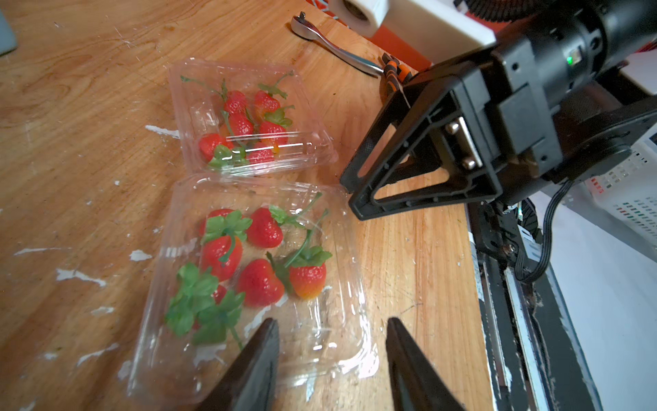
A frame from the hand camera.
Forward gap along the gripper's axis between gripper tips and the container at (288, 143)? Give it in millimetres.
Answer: Roughly 128 millimetres.
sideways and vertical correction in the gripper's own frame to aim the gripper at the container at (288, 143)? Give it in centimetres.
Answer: Move 3.6 centimetres to the left and 4.0 centimetres up.
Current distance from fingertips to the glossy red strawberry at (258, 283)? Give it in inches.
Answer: Close to 2.4 inches.
